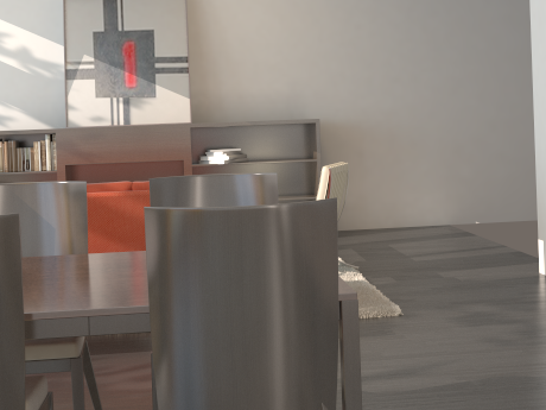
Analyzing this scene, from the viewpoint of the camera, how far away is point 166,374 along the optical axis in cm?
261

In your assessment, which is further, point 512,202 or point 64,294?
point 512,202

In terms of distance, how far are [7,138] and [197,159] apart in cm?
185

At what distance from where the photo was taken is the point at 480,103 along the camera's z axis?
1095 cm

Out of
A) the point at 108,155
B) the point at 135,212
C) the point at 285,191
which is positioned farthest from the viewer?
the point at 285,191

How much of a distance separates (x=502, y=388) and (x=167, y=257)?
238 cm

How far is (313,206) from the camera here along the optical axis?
8.30 ft

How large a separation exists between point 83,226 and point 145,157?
616 cm

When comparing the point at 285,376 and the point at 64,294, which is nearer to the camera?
the point at 285,376

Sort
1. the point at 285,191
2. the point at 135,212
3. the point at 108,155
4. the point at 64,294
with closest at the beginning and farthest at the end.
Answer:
the point at 64,294 → the point at 135,212 → the point at 108,155 → the point at 285,191

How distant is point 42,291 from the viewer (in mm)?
2987

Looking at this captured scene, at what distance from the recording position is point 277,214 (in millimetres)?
2477

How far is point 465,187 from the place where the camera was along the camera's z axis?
11.0 meters

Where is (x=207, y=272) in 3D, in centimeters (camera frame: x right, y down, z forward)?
(-15, 16, 250)

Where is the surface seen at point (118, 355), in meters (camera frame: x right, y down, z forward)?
(-0.78, 0.76, 5.45)

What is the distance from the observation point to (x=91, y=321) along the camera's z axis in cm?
270

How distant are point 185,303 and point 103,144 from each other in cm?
760

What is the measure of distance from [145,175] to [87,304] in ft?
24.1

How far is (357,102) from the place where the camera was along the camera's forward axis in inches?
426

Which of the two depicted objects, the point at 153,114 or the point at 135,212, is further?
the point at 153,114

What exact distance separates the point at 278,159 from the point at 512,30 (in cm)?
287

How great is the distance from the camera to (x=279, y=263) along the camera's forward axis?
8.21 ft

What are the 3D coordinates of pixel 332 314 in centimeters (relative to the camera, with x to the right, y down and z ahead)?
(15, 27, 263)
